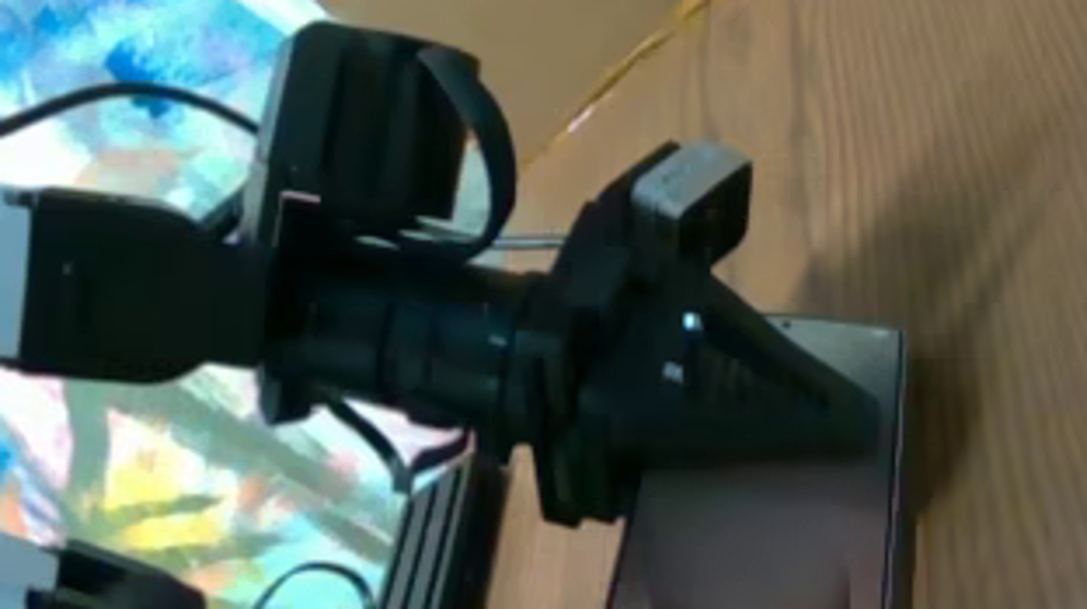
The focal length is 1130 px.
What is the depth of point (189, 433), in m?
1.201
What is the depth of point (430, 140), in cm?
37.7
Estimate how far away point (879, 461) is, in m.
0.334
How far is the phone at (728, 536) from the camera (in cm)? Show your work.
Real span ≈ 7.9 cm
Opposite edges: (628, 517), (905, 572)
Apparent span = √((905 - 628)² + (572 - 517)²) = 282 px
Distance from the camera = focal length × real span / apparent span = 1130 × 7.9 / 282 = 31.7 cm
